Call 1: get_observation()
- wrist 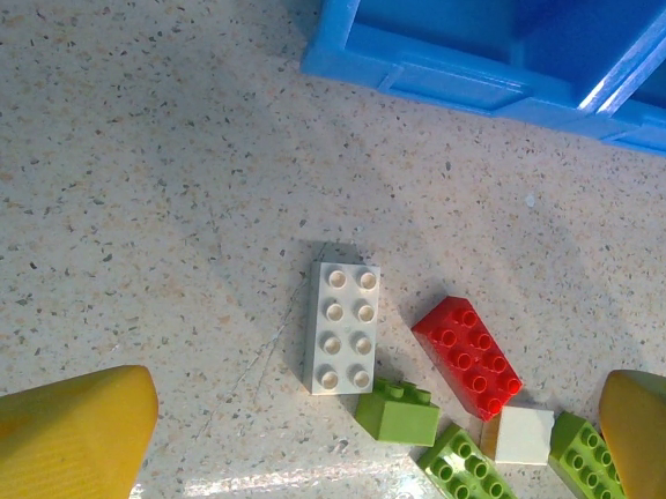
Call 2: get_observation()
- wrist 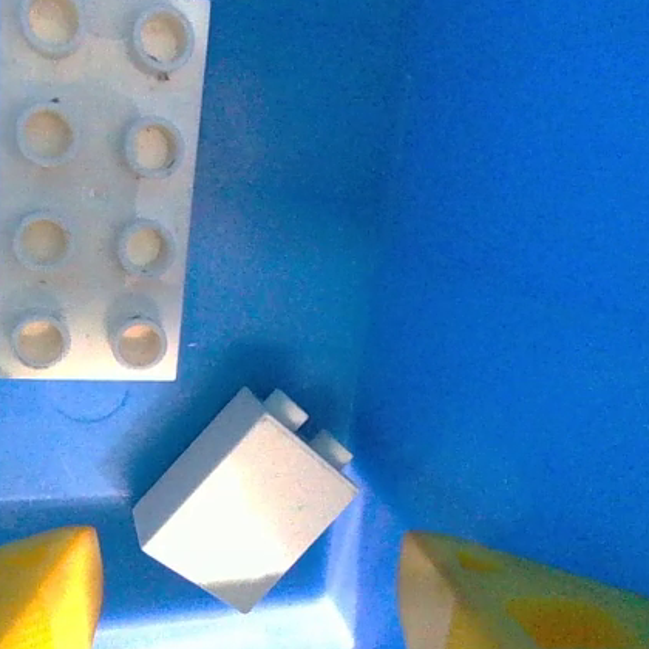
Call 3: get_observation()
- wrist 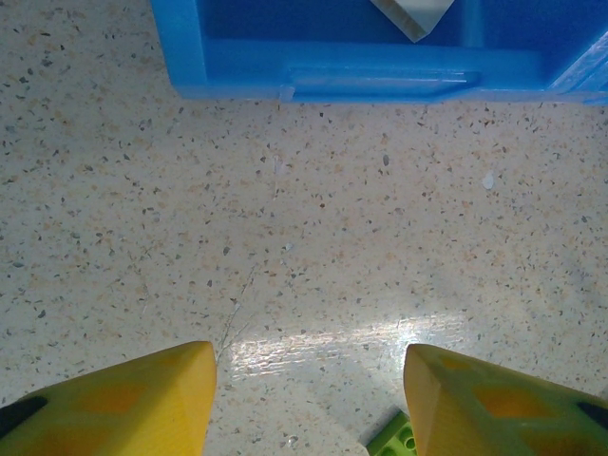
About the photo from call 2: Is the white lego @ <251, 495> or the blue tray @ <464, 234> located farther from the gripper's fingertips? blue tray
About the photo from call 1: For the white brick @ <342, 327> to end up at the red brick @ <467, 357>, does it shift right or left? right
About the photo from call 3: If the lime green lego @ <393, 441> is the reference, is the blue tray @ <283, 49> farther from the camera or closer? closer
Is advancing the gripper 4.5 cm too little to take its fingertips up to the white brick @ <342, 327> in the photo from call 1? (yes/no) yes
